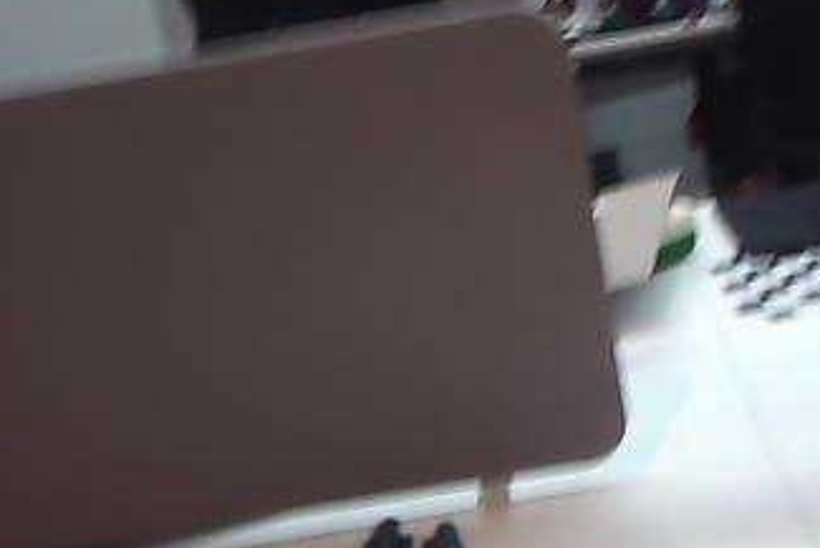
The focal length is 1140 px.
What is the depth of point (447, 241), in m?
0.76
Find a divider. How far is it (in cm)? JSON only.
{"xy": [162, 279], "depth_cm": 76.8}
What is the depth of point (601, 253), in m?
0.77
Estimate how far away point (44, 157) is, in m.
0.75
